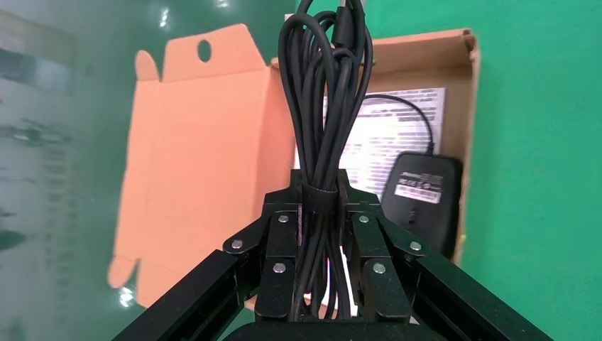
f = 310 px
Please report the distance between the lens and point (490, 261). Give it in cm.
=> Its depth is about 21.9 cm.
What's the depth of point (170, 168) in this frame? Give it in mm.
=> The depth is 380 mm.
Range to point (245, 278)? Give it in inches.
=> Somewhere near 4.2 in.
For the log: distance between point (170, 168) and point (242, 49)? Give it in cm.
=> About 16.8 cm apart.
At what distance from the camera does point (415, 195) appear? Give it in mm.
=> It's about 237 mm away.
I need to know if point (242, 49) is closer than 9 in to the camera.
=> no
